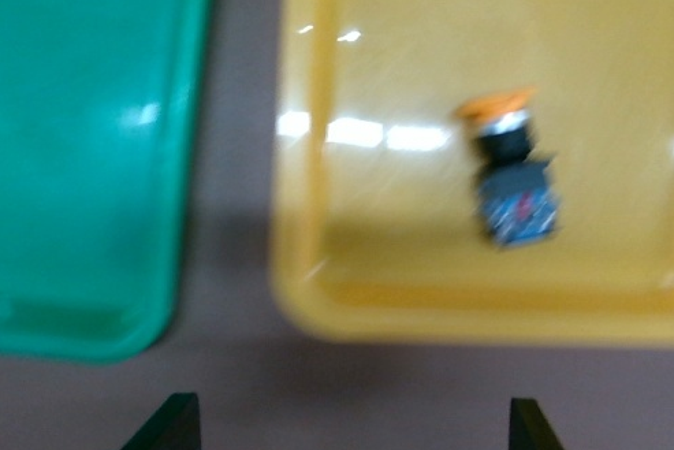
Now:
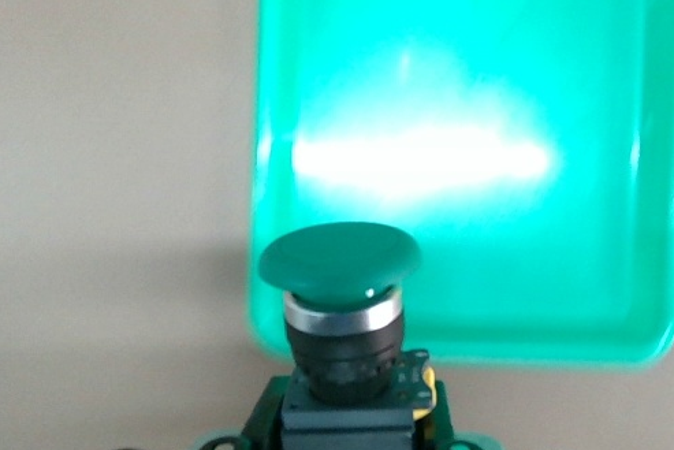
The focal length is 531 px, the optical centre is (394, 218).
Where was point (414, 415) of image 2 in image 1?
moved
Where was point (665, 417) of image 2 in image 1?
hidden
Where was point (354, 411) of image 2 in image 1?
moved
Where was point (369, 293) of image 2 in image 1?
moved
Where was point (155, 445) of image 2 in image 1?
out of view
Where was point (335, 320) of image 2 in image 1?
moved
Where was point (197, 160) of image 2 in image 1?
out of view
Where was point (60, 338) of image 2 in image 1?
out of view
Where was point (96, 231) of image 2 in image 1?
out of view
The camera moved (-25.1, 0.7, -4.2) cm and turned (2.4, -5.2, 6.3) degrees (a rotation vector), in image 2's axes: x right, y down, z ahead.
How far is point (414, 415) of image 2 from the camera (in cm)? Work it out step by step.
In image 1: it moved, so can't triangulate
Depth by eye ~ 12.7 cm
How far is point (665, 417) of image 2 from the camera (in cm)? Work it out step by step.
In image 1: hidden, so can't triangulate
Depth by eye ~ 33.2 cm
